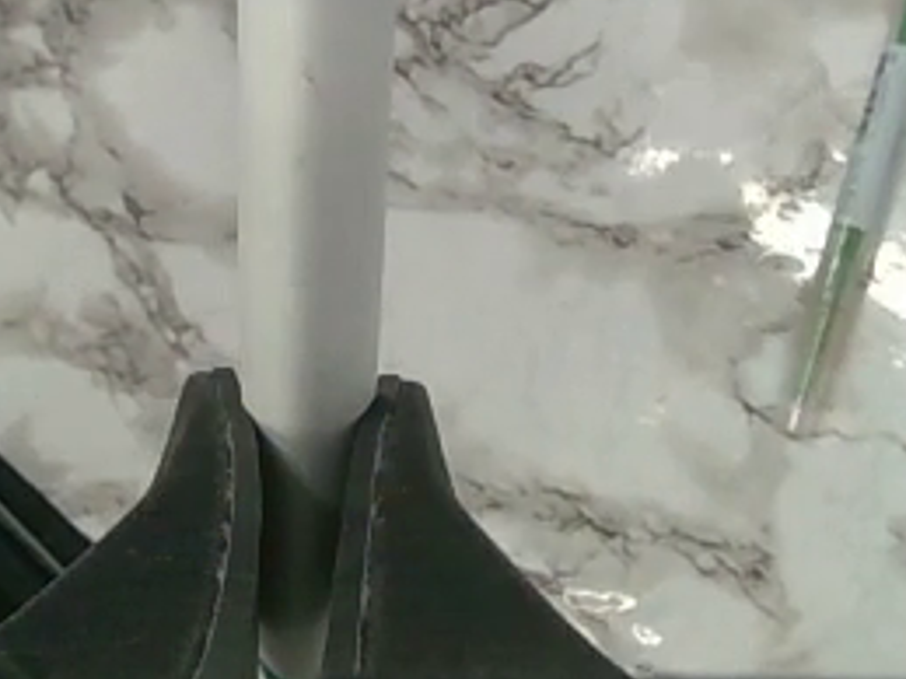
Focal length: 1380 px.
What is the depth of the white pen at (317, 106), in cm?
11.0
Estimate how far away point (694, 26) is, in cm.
38.7
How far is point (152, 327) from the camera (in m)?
0.470
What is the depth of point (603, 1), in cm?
40.6
